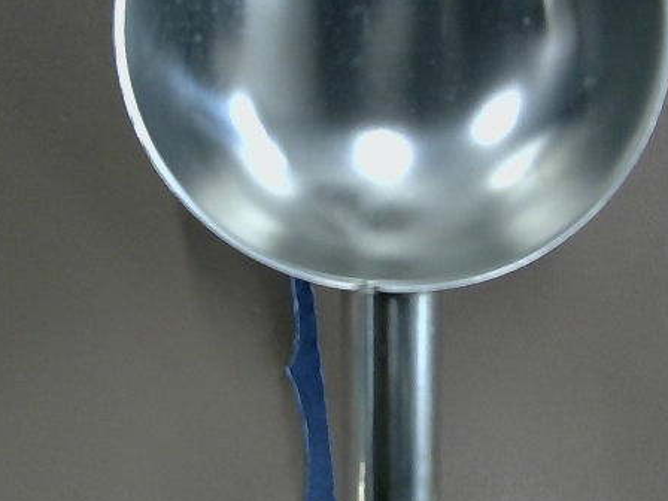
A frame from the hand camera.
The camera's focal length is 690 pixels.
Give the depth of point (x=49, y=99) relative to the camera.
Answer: 17.7 cm.
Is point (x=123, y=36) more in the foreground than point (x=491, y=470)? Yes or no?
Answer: Yes.
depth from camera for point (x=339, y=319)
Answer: 18.6 cm.
